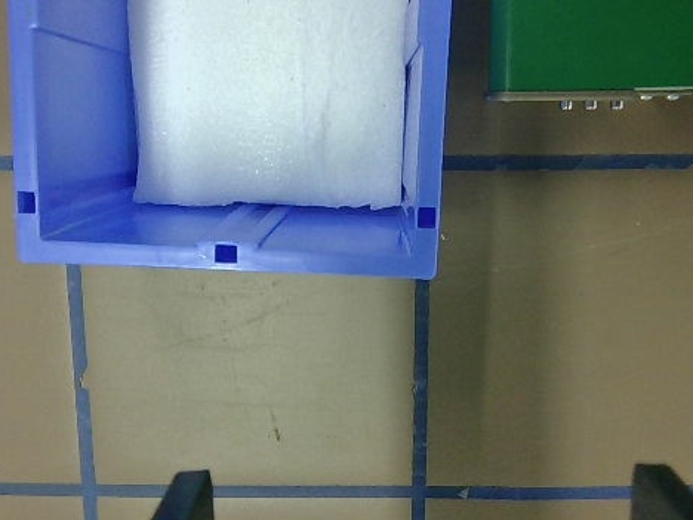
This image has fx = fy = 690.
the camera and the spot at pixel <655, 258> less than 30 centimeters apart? nope
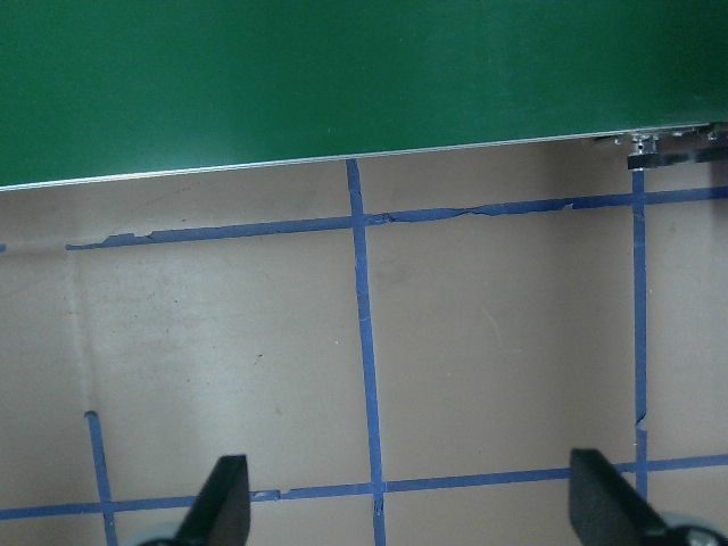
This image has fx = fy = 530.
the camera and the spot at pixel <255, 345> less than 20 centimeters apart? nope
